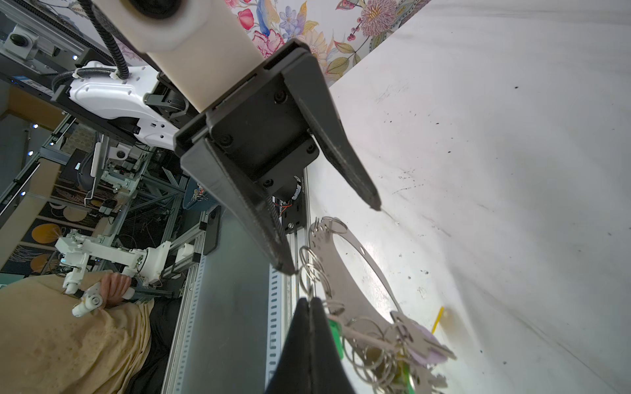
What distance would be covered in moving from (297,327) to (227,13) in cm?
13.0

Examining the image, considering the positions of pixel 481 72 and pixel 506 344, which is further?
pixel 481 72

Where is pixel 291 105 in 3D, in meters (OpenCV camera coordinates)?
(-0.010, -0.047, 0.137)

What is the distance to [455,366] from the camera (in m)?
0.24

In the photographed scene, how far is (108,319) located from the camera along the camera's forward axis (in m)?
0.81

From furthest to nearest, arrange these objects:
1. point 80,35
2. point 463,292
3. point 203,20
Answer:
point 80,35 → point 463,292 → point 203,20

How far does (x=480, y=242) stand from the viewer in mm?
267

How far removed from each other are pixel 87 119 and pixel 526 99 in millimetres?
620

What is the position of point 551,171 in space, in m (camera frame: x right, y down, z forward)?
(0.276, -0.015, 0.249)

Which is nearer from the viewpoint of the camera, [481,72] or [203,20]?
[203,20]

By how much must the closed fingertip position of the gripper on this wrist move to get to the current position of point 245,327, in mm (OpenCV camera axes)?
(-134, 241, 389)

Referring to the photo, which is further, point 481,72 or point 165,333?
point 165,333

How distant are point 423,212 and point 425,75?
25.5 centimetres

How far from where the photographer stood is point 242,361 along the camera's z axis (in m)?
0.45

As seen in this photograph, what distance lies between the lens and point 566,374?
0.19 m

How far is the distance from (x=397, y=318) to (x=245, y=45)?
0.16 meters

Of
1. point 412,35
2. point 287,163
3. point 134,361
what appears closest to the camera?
point 287,163

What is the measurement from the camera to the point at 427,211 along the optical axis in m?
0.32

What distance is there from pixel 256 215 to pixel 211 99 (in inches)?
3.12

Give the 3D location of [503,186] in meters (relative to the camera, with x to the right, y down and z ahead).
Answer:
(0.243, 0.000, 0.273)

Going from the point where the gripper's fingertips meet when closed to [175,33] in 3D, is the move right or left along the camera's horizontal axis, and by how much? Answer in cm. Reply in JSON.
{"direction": "left", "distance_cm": 5.1}

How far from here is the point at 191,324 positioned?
0.64m

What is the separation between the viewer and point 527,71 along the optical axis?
304 mm

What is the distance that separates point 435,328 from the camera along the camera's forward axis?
0.26 meters

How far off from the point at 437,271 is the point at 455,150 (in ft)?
0.54

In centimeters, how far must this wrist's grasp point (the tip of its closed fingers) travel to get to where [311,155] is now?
10.0

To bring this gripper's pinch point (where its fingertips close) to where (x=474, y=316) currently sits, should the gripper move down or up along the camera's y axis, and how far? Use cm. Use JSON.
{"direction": "down", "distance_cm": 8.6}
